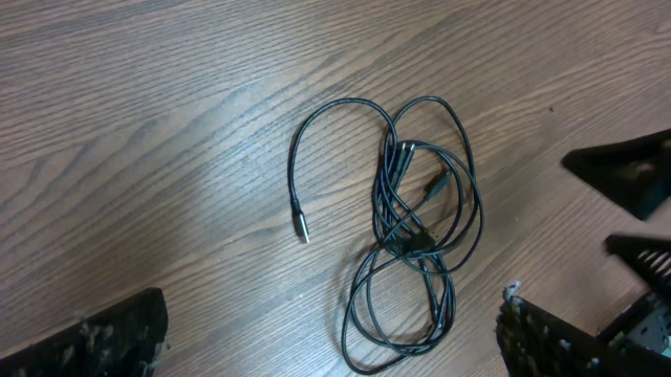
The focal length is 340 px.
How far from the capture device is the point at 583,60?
0.464m

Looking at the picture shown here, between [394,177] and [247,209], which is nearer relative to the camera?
[247,209]

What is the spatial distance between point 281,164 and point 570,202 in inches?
15.81

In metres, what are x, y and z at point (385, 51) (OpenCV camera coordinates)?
(0.051, -0.146, 0.361)

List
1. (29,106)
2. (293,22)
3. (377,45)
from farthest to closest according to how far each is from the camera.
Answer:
1. (377,45)
2. (293,22)
3. (29,106)

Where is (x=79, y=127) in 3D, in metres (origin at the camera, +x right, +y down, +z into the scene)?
(-0.207, -0.050, 0.270)

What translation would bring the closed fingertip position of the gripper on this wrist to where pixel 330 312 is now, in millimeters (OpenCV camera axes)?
(-5, 93, 254)

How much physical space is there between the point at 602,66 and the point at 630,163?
0.354 m

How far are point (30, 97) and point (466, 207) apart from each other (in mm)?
425

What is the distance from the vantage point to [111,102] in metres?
0.278

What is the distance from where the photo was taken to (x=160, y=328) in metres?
0.093

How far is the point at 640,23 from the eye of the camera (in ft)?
1.646

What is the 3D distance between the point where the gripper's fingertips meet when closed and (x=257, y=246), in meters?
0.239

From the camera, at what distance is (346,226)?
1.154 feet

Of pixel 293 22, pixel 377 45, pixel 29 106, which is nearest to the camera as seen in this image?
pixel 29 106

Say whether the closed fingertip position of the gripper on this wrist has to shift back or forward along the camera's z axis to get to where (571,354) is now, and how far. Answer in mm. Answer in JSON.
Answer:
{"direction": "back", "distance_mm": 28}

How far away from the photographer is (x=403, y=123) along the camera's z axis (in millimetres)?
371

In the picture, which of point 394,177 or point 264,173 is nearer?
point 264,173

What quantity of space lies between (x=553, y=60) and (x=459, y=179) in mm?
220

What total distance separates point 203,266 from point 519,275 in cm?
38.1

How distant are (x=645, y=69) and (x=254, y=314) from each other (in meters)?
0.649

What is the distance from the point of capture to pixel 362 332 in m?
0.357

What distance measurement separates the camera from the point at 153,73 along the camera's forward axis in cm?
28.7

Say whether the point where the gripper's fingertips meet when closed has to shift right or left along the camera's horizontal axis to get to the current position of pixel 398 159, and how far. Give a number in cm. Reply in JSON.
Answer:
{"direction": "right", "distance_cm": 6.7}

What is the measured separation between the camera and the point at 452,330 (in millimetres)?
403

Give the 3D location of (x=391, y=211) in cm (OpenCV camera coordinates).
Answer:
(5.8, 2.3, 36.2)
